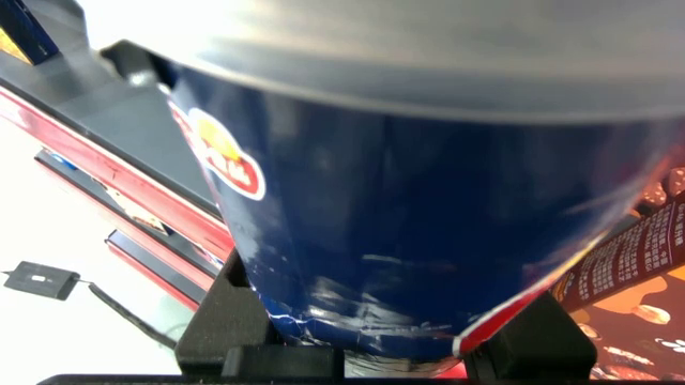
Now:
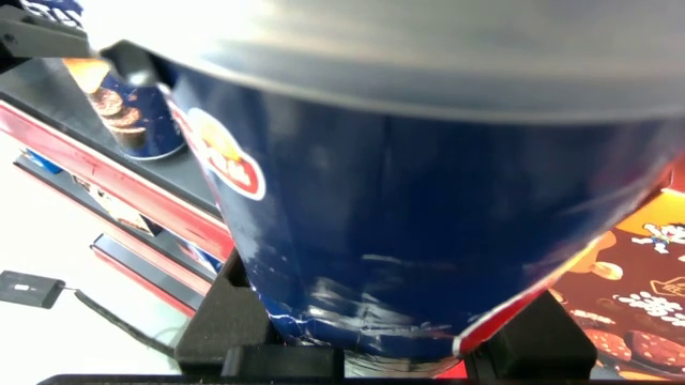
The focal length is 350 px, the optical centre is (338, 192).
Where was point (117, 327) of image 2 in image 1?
[128, 322]
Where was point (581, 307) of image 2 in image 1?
[616, 345]
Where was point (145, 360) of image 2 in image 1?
[154, 357]
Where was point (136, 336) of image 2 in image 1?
[147, 331]
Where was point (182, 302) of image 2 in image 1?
[192, 299]
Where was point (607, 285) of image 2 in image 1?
[649, 327]
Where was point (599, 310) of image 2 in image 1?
[637, 350]
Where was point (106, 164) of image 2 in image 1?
[127, 170]
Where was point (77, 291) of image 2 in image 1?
[91, 284]
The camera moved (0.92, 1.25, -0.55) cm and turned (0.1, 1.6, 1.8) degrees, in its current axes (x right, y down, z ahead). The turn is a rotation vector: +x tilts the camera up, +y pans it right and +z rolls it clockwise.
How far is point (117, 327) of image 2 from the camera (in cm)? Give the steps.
Match in image 1: (128, 322)
Lens distortion: small
Without the rotation = (128, 322) rotated by (-0.1, -1.6, -1.8) degrees = (119, 332)
Parallax in y = 332 - 327 = 5 px, too small to triangulate
Depth ≈ 110.5 cm
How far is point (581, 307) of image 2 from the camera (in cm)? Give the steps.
Match in image 1: (616, 345)
Lens distortion: small
Without the rotation = (616, 345) rotated by (-0.1, -1.6, -1.8) degrees = (605, 334)
Parallax in y = 334 - 307 = 27 px
Pixels from centre = 334 - 192 = 142 px
Depth = (focal length * move down - pixels from centre * move ahead) / parallax = (350 * 1.25 - 142 * (-0.55)) / 27 = (437.5 - (-78.1)) / 27 = 515.6 / 27 = 19.1 cm
